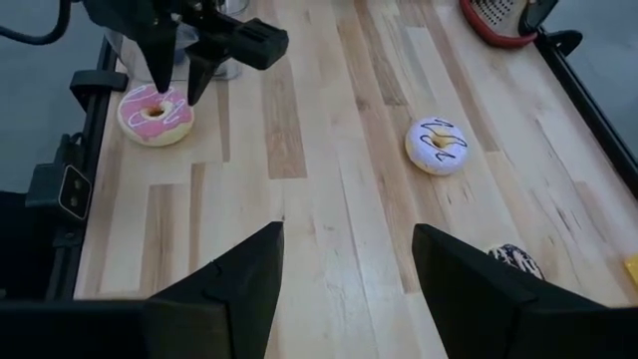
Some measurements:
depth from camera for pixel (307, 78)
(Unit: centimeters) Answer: 47.5
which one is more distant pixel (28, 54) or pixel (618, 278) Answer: pixel (28, 54)
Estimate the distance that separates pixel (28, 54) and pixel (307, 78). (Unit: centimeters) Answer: 164.4
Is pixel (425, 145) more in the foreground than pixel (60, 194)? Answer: No.
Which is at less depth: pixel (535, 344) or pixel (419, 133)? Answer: pixel (535, 344)
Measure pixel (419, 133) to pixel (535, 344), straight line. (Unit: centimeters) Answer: 39.2
